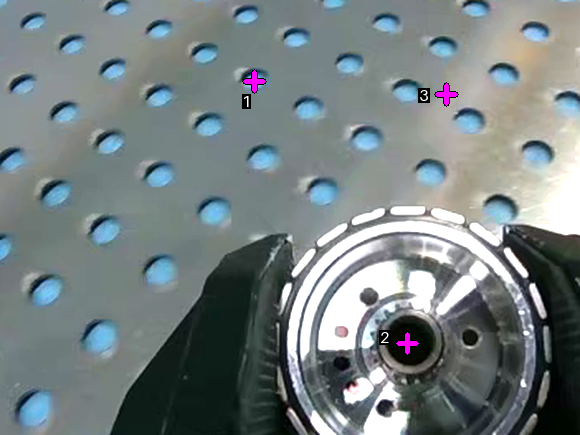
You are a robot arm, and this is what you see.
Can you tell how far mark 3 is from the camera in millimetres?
147 millimeters
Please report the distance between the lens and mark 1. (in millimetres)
159 millimeters
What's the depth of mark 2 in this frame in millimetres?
97 millimeters
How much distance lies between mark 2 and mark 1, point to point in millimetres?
85 millimeters
